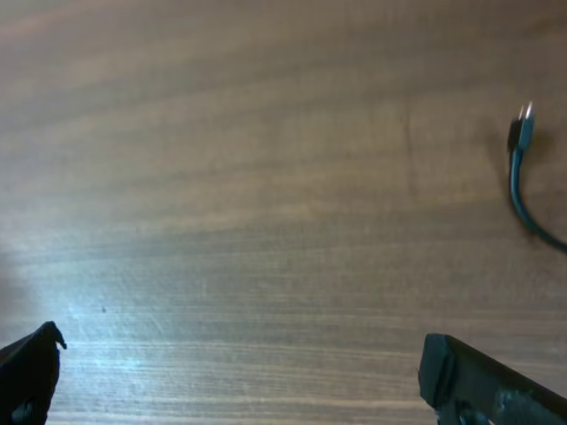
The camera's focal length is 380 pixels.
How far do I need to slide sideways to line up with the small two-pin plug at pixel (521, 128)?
right 17.7 centimeters
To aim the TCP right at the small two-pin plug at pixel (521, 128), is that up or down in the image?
up
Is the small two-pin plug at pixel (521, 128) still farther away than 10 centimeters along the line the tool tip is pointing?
yep
